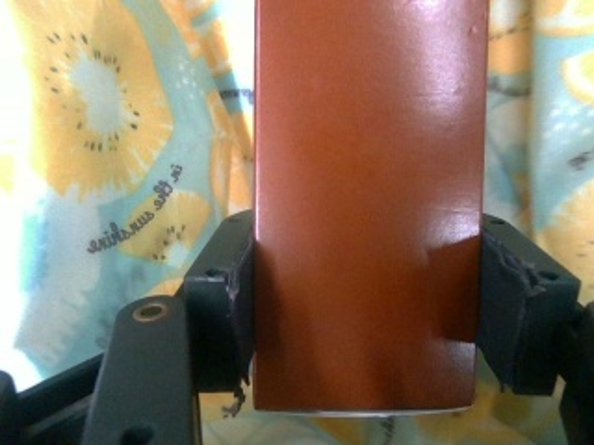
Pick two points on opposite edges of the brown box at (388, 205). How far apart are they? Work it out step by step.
Real size: about 4.5 cm
Endpoints: (256, 204), (480, 206)
Apparent size = sqrt((480 - 256)^2 + (206 - 204)^2) = 224 px
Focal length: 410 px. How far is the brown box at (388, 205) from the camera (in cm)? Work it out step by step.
Depth = focal length * real size / apparent size = 410 * 4.5 / 224 = 8.2 cm
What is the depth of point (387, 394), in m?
0.081
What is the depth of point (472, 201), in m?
0.080
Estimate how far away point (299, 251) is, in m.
0.080
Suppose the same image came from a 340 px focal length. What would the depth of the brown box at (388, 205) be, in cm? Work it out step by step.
Depth = focal length * real size / apparent size = 340 * 4.5 / 224 = 6.8 cm
